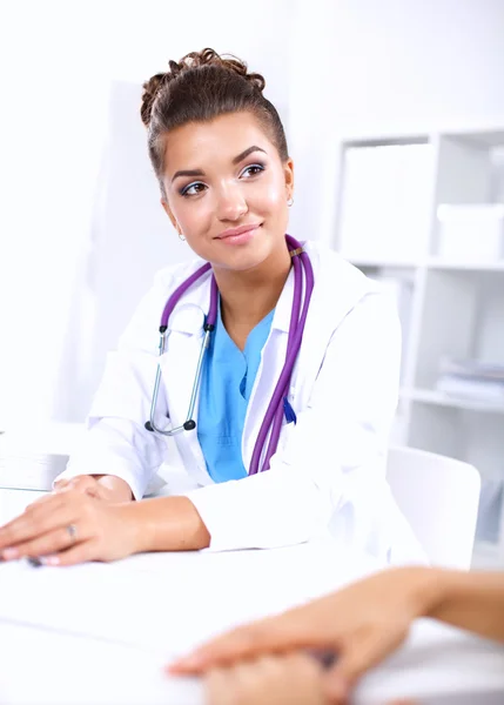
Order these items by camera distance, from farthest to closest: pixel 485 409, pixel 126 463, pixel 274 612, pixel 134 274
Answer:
pixel 134 274, pixel 485 409, pixel 126 463, pixel 274 612

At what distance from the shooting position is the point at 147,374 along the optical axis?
1511 mm

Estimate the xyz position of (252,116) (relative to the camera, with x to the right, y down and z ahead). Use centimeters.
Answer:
(0, -37, 140)

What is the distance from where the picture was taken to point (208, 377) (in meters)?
1.48

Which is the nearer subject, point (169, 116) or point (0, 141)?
point (169, 116)

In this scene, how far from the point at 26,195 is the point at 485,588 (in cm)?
323

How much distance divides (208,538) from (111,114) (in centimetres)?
282

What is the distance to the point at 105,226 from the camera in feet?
11.5

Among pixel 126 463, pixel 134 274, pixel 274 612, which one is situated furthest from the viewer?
pixel 134 274

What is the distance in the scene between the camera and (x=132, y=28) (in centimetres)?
395

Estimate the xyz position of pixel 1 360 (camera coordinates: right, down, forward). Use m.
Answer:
(-1.04, 0.03, 3.70)

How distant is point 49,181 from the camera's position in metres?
3.68

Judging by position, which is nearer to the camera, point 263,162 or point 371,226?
point 263,162

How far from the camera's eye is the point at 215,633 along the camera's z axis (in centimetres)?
74

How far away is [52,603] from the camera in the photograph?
79 cm

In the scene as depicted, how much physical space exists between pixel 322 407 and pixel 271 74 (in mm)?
3446

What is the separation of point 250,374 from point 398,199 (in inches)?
73.6

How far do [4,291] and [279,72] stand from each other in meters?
1.77

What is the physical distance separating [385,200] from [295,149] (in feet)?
3.97

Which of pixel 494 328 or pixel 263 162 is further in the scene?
pixel 494 328

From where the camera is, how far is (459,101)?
362 cm

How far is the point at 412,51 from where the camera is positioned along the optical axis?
12.5 ft

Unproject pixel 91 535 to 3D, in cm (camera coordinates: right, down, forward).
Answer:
(-17, 19, 93)
